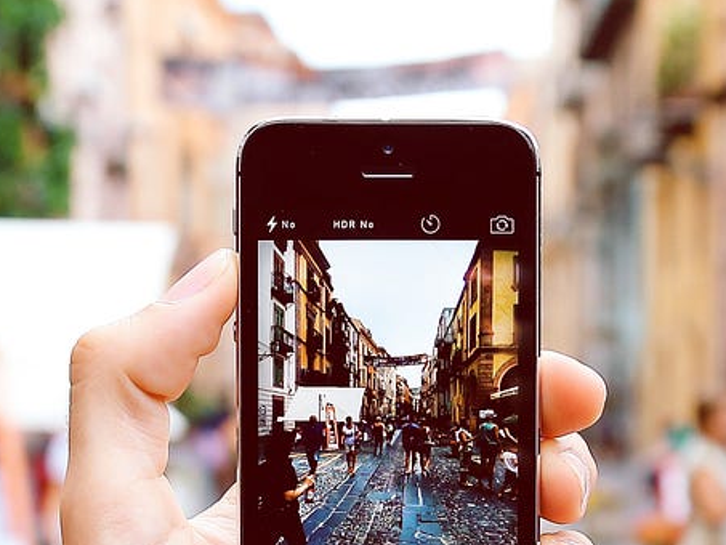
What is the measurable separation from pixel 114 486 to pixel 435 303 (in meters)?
0.43

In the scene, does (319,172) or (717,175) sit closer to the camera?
(319,172)

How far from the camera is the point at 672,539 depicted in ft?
35.0

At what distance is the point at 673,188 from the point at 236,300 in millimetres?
23328

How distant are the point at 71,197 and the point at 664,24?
11.2 meters

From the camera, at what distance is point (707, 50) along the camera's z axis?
68.2ft

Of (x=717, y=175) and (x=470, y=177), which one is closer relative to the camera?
(x=470, y=177)

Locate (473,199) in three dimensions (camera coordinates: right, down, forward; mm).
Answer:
(134, -88, 1942)

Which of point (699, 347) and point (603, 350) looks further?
point (603, 350)

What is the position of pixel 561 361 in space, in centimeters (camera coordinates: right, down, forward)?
(24, 11, 194)

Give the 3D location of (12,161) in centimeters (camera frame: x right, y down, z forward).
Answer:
(-568, -180, 2612)

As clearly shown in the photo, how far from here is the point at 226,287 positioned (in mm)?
1894

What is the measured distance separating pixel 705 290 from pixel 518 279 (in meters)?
19.6

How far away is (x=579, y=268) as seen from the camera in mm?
43908

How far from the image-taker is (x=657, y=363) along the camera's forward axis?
2621 cm

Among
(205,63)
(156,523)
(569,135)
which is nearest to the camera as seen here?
(156,523)

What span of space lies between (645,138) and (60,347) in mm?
19540

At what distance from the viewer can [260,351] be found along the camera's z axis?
1898 millimetres

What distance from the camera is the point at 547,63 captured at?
57.9 m

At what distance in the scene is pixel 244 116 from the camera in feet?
107

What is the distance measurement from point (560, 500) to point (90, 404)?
57 cm

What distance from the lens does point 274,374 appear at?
1.90m

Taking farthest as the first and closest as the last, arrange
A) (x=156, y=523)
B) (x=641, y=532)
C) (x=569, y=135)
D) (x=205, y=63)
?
(x=569, y=135)
(x=205, y=63)
(x=641, y=532)
(x=156, y=523)
